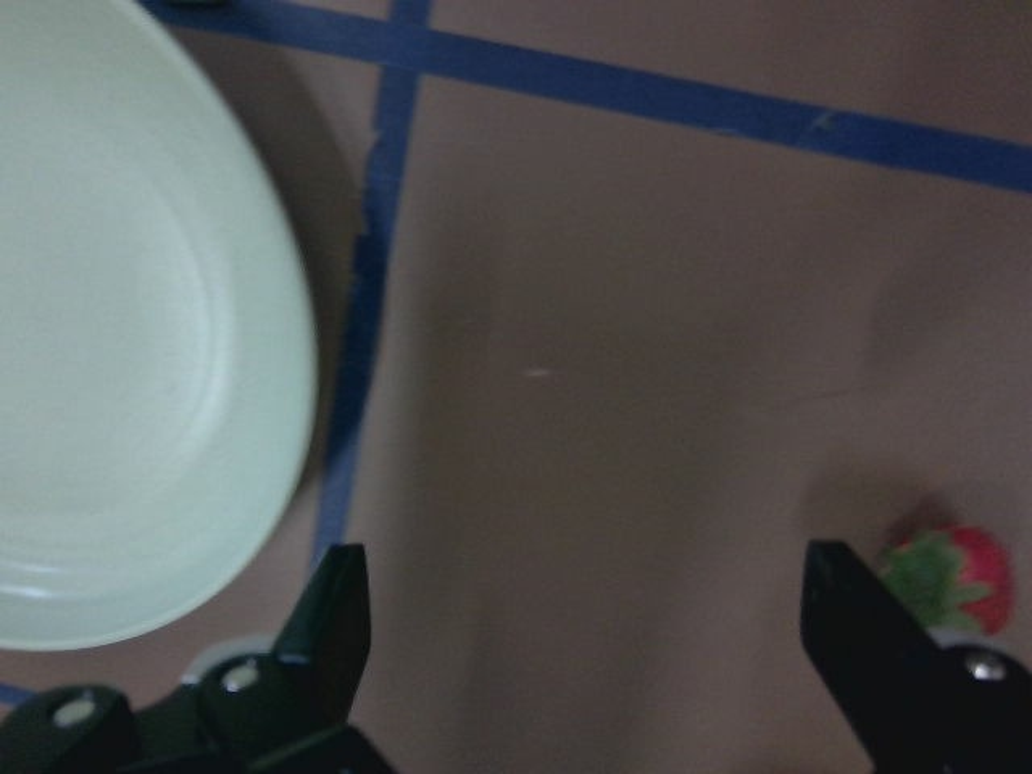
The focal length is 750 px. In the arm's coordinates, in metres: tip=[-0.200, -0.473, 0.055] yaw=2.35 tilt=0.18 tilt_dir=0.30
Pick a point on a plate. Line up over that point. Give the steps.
Plate: pixel (158, 339)
Where the gripper would land: (590, 447)
Gap right in the image ≈ -0.119 m
Gap up in the image ≈ 0.033 m
Image right, in the arm's axes = (cos(yaw), sin(yaw)) = (cos(2.35), sin(2.35)) = (-0.703, 0.711)
Image up, in the arm's axes = (-sin(yaw), cos(yaw)) = (-0.711, -0.703)
Move = gap right × image right + gap up × image up = -0.119 × (-0.703, 0.711) + 0.033 × (-0.711, -0.703) = (0.060, -0.108) m
Target = tip + move = (-0.200, -0.473) + (0.060, -0.108) = (-0.140, -0.581) m
Length of the move = √(0.060² + (-0.108)²) = 0.124 m
Lined up already (within 0.02 m)? 0.124 ≥ 0.02, so no
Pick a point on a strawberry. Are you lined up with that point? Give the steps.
Strawberry: pixel (947, 573)
Where the gripper would land: (590, 447)
Gap right in the image ≈ 0.091 m
Gap up in the image ≈ -0.023 m
Image right, in the arm's axes = (cos(yaw), sin(yaw)) = (cos(2.35), sin(2.35)) = (-0.703, 0.711)
Image up, in the arm's axes = (-sin(yaw), cos(yaw)) = (-0.711, -0.703)
Move = gap right × image right + gap up × image up = 0.091 × (-0.703, 0.711) + (-0.023) × (-0.711, -0.703) = (-0.048, 0.081) m
Target = tip + move = (-0.200, -0.473) + (-0.048, 0.081) = (-0.248, -0.392) m
Length of the move = √((-0.048)² + 0.081²) = 0.094 m
Lined up (within 0.02 m)? 0.094 ≥ 0.02, so no
